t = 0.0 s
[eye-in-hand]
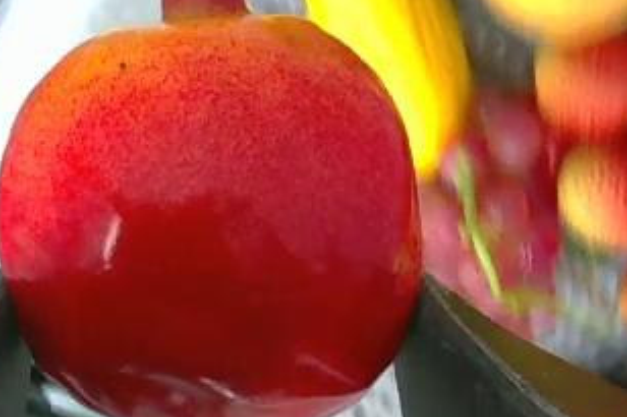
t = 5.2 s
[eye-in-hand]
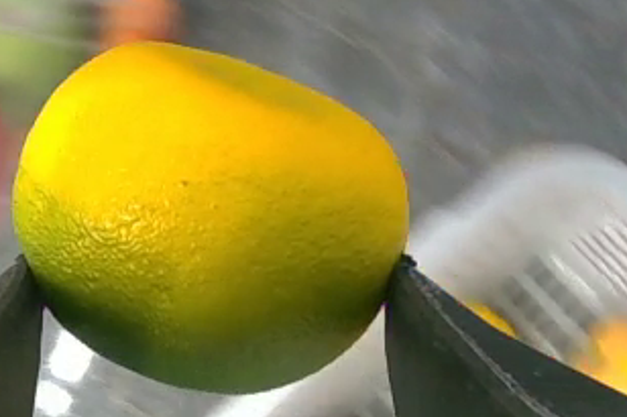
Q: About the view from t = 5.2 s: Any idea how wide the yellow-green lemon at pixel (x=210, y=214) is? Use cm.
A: about 6.6cm
